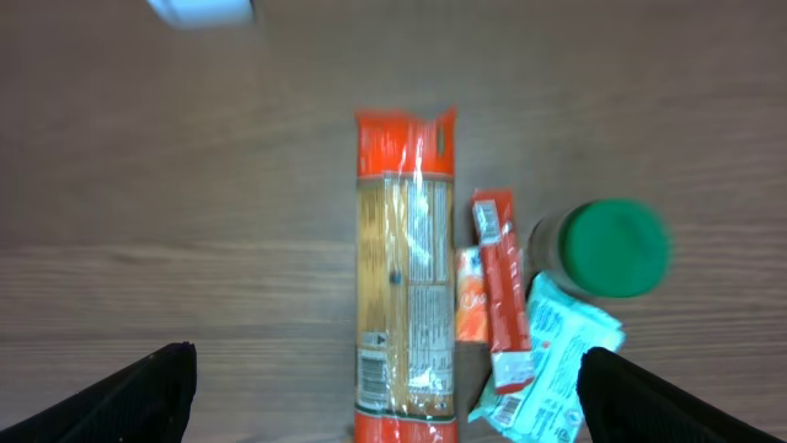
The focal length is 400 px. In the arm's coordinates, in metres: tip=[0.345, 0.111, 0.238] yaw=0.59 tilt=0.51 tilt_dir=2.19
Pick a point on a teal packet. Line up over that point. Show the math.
Teal packet: pixel (536, 416)
Going straight down, the gripper lands at: (395, 288)
Error right in the picture ≈ 0.110 m
Error up in the picture ≈ -0.099 m
Picture right, in the arm's axes = (cos(yaw), sin(yaw)) = (cos(0.59), sin(0.59)) = (0.831, 0.556)
Picture up, in the arm's axes = (-sin(yaw), cos(yaw)) = (-0.556, 0.831)
Move = error right × picture right + error up × picture up = 0.110 × (0.831, 0.556) + (-0.099) × (-0.556, 0.831) = (0.146, -0.021) m
New position = tip + move = (0.345, 0.111) + (0.146, -0.021) = (0.491, 0.090) m
Distance to move = √(0.146² + (-0.021)²) = 0.148 m
Lined up before moving (within 0.02 m)? 0.148 ≥ 0.02, so no
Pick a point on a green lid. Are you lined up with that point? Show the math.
Green lid: pixel (612, 234)
Going straight down, the gripper lands at: (395, 288)
Error right in the picture ≈ 0.142 m
Error up in the picture ≈ 0.040 m
Picture right, in the arm's axes = (cos(yaw), sin(yaw)) = (cos(0.59), sin(0.59)) = (0.831, 0.556)
Picture up, in the arm's axes = (-sin(yaw), cos(yaw)) = (-0.556, 0.831)
Move = error right × picture right + error up × picture up = 0.142 × (0.831, 0.556) + 0.040 × (-0.556, 0.831) = (0.096, 0.112) m
New position = tip + move = (0.345, 0.111) + (0.096, 0.112) = (0.441, 0.223) m
Distance to move = √(0.096² + 0.112²) = 0.148 m
Lined up (within 0.02 m)? 0.148 ≥ 0.02, so no
